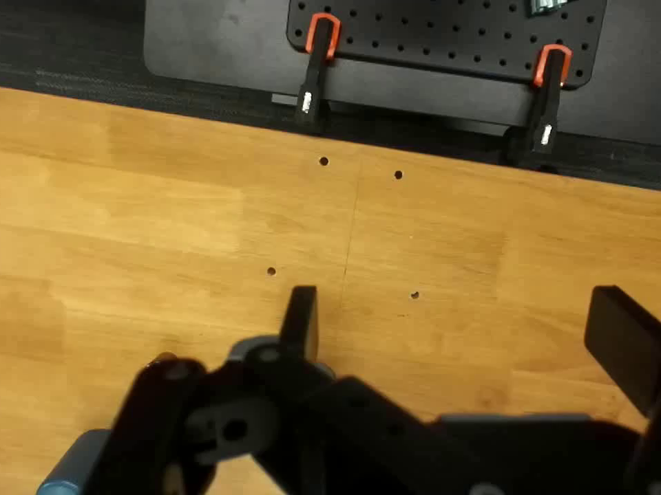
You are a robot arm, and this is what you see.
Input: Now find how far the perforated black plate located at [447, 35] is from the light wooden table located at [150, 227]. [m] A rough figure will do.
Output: 0.37
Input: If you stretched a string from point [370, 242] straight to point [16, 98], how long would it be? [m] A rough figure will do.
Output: 0.41
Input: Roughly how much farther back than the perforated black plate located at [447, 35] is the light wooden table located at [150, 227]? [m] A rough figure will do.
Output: 0.09
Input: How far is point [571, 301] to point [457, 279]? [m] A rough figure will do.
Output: 0.13
